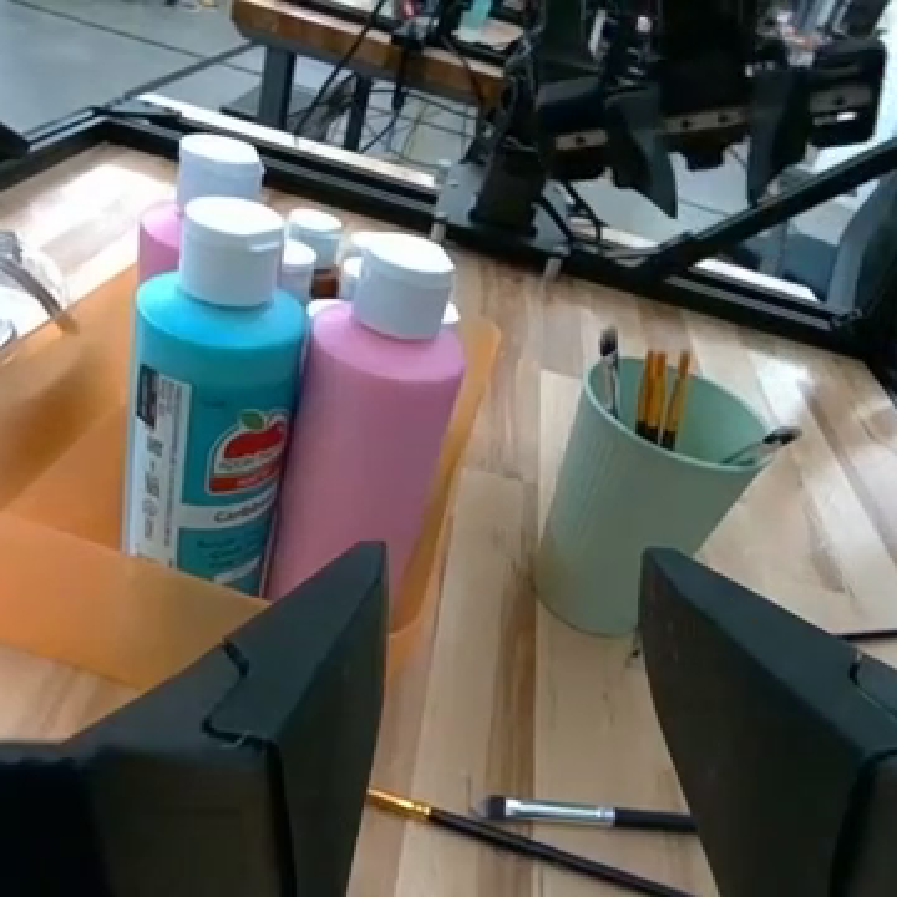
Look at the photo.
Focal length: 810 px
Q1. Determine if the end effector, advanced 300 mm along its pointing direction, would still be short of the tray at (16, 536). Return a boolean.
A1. false

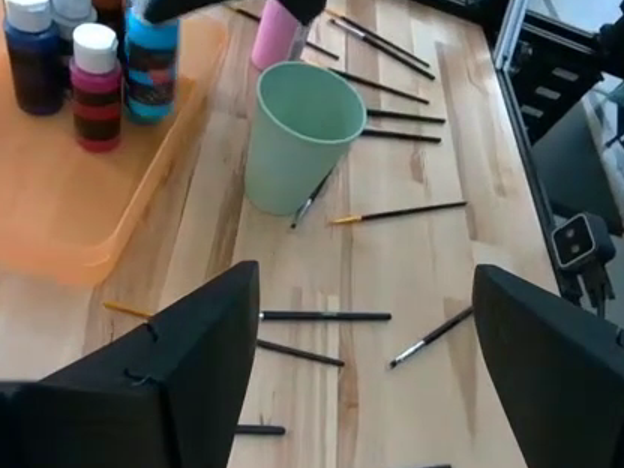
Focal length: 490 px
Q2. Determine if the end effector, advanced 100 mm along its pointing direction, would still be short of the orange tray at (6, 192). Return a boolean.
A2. true

